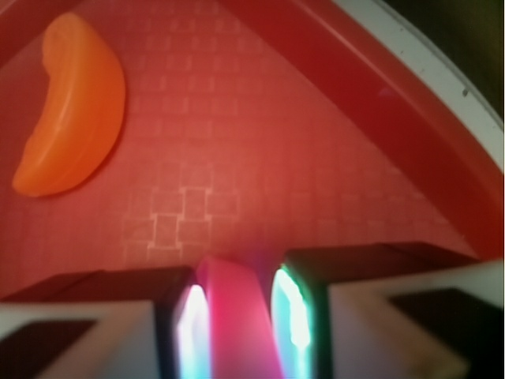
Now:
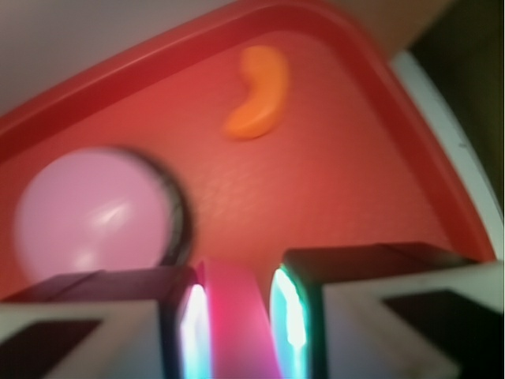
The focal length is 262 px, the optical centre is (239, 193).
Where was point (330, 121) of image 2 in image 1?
[217, 114]
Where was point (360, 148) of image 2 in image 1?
[284, 147]
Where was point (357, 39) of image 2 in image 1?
out of view
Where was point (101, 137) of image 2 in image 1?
out of view
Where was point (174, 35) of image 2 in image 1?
out of view
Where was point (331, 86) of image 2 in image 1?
[206, 53]
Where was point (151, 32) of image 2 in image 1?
out of view
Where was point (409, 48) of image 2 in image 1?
out of view
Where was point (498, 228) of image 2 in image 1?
out of view
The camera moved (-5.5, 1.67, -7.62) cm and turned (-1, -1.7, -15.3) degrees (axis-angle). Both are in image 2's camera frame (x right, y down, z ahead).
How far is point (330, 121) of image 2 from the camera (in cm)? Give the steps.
Same point in image 1: (217, 114)
Lens distortion: small
Corrected for the turn = (217, 114) rotated by (1, 1.7, 15.3) degrees = (247, 107)
Shift in x = 247 - 330 = -83 px
Pixels from centre = 247 - 239 = 8 px
Depth = (focal length · move right - pixels from centre · move ahead) / shift = (262 · (-5.5) - 8 · (-7.62)) / (-83) = (-1441 - (-60.96)) / (-83) = -1380.04 / (-83) = 16.6 cm
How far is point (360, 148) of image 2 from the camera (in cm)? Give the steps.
Same point in image 1: (284, 147)
Lens distortion: small
Corrected for the turn = (284, 147) rotated by (1, 1.7, 15.3) degrees = (303, 157)
Shift in x = 303 - 360 = -57 px
Pixels from centre = 303 - 239 = 64 px
Depth = (focal length · move right - pixels from centre · move ahead) / shift = (262 · (-5.5) - 64 · (-7.62)) / (-57) = (-1441 - (-487.68)) / (-57) = -953.32 / (-57) = 16.7 cm
